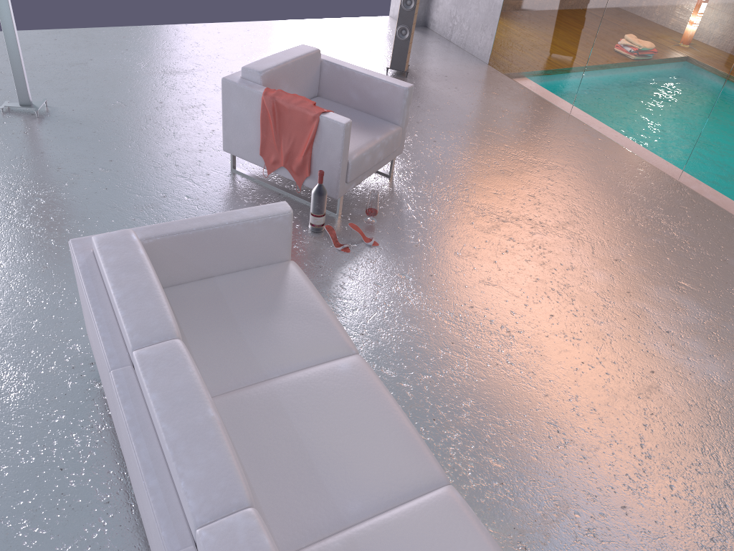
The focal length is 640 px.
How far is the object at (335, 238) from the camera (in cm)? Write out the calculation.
Edge pixels: (325, 225), (348, 252)
Actual span ≈ 23.4 cm
Span in the image = √((348 - 325)² + (252 - 225)²) = 35 px
Distance from the camera = focal length · actual span / span in the image = 640 · 23.4 / 35 = 427.9 cm
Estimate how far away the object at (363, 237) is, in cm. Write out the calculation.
Edge pixels: (349, 223), (377, 246)
Actual span ≈ 24.0 cm
Span in the image = √((377 - 349)² + (246 - 223)²) = 36 px
Distance from the camera = focal length · actual span / span in the image = 640 · 24.0 / 36 = 426.7 cm
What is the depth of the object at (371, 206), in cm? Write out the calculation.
Edge pixels: (374, 188), (370, 223)
Actual span ≈ 23.8 cm
Span in the image = √((374 - 370)² + (223 - 188)²) = 35 px
Distance from the camera = focal length · actual span / span in the image = 640 · 23.8 / 35 = 435.2 cm
